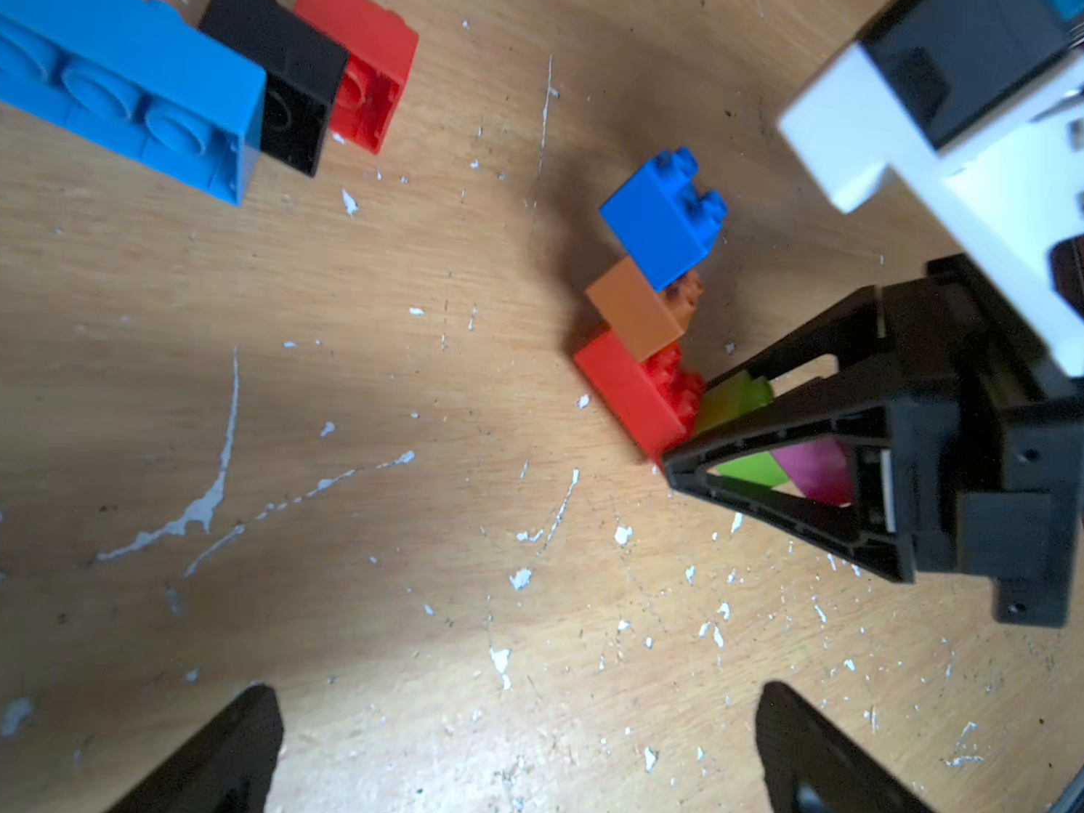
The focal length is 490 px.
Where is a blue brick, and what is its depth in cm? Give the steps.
Position in the image: (667, 222)
Opposite edges: (637, 171), (701, 261)
Size in the image = sqrt((701 - 637)^2 + (261 - 171)^2) = 110 px
True size: about 3.2 cm
Depth = focal length * true size / size in the image = 490 * 3.2 / 110 = 14.3 cm
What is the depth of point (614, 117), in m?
0.238
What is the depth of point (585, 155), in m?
0.223
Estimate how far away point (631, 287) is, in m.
0.164
